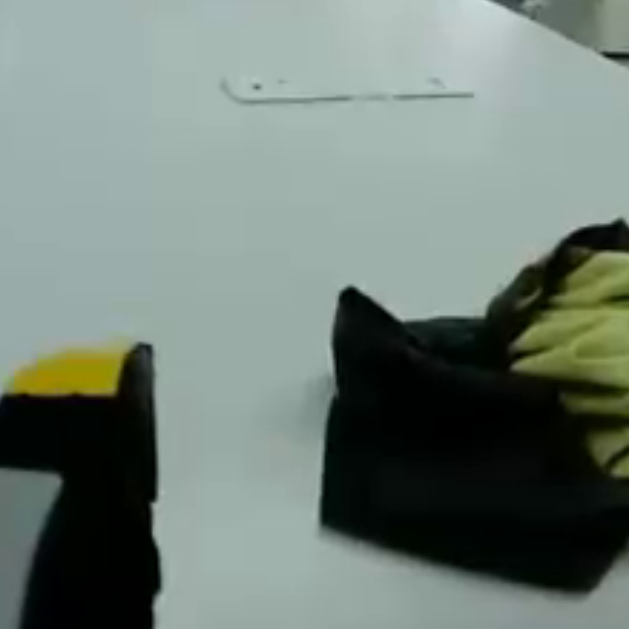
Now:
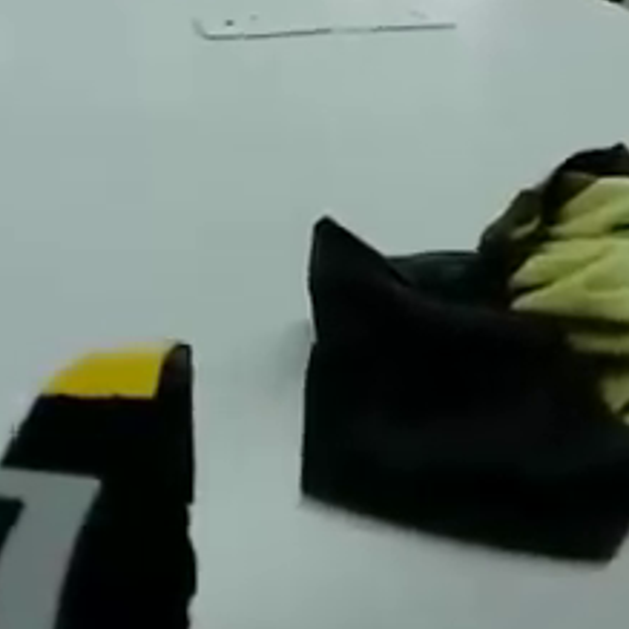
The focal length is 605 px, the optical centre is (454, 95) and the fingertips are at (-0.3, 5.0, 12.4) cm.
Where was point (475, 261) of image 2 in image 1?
[481, 328]
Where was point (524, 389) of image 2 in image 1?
[520, 442]
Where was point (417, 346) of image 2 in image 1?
[426, 401]
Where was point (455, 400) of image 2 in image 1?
[459, 449]
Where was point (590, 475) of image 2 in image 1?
[578, 519]
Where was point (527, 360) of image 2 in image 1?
[523, 417]
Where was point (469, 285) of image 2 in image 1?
[475, 350]
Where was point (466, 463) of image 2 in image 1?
[467, 504]
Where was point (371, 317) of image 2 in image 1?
[387, 375]
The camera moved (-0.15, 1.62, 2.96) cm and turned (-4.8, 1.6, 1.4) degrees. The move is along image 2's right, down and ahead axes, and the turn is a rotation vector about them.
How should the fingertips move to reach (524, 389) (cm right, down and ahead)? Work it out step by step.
Match in image 1: (520, 442)
Lens distortion: too large to triangulate
Depth by eye ~ 21.7 cm
Right of the camera ~ 2.8 cm
Down from the camera ~ 11.6 cm
Offset = (right, down, depth) - fingertips = (2.8, 11.6, 21.7) - (-0.3, 5.0, 12.4) = (3.1, 6.6, 9.3) cm
Between the fingers? no
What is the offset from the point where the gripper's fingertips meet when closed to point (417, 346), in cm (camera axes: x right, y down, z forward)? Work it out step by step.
Match in image 1: (426, 401)
Lens distortion: too large to triangulate
Depth by eye ~ 22.1 cm
Right of the camera ~ -1.4 cm
Down from the camera ~ 9.8 cm
Offset = (right, down, depth) - fingertips = (-1.4, 9.8, 22.1) - (-0.3, 5.0, 12.4) = (-1.1, 4.8, 9.7) cm
Between the fingers? no
